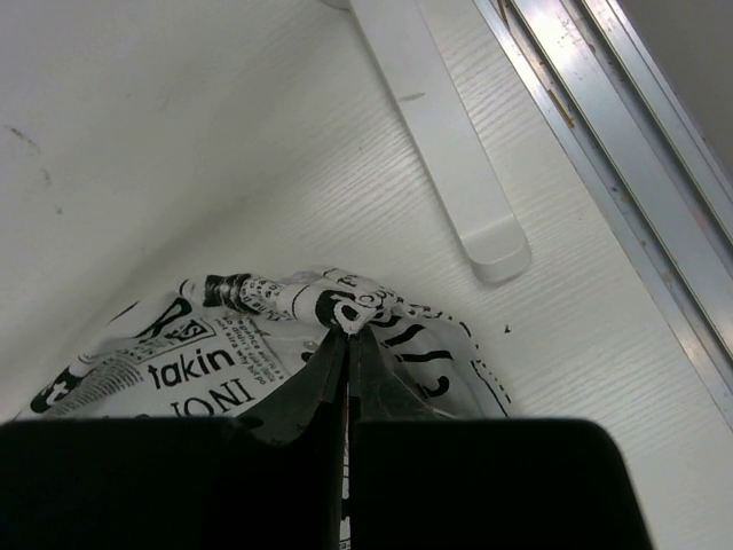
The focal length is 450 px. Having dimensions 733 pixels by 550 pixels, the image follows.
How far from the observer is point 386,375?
10.0 cm

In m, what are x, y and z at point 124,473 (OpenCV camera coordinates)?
(-0.017, 0.014, 0.031)

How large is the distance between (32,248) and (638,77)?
368 mm

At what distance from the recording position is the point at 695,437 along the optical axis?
9.17 inches

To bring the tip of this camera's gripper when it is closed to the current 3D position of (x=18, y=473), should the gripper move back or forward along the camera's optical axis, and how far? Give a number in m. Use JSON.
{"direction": "back", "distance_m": 0.118}

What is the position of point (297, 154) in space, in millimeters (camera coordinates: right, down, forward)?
(-40, -69, 252)

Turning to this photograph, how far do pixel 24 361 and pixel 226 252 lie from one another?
15.6 centimetres

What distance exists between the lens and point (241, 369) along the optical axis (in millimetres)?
246

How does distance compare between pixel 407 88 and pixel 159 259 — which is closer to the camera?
pixel 407 88

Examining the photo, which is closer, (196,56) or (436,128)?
(436,128)

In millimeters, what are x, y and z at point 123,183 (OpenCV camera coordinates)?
(-147, -56, 268)

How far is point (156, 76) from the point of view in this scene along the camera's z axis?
261 millimetres

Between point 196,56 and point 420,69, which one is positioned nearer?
point 420,69

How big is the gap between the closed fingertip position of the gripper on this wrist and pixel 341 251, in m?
0.109

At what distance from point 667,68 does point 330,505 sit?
280mm

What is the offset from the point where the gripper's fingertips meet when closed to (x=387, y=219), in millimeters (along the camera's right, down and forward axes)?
(15, -51, 98)

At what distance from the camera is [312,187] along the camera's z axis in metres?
0.252

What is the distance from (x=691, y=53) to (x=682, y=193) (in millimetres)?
71

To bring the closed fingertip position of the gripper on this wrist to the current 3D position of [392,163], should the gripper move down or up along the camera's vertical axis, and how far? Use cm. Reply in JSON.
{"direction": "up", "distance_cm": 8.1}

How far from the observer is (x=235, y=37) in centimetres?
25.2

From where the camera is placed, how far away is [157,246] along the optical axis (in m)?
0.268

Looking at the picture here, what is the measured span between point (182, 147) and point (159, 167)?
1.9 centimetres

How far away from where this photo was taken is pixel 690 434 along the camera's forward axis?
0.233 meters

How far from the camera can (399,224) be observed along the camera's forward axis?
0.246 metres

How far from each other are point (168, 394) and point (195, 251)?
82 mm
